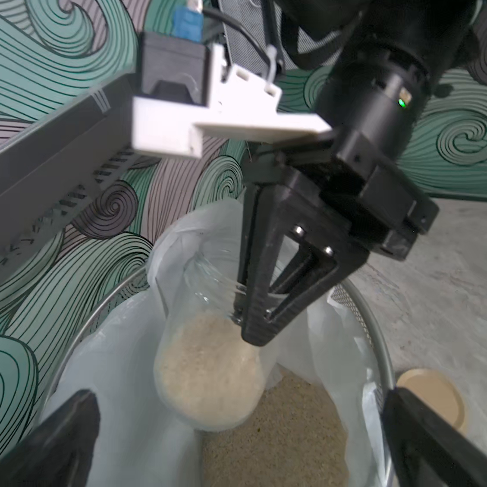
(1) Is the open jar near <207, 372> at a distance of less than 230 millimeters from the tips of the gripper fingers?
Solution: Yes
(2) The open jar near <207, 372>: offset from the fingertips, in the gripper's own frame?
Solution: Left: 22 millimeters, down: 81 millimeters, forward: 75 millimeters
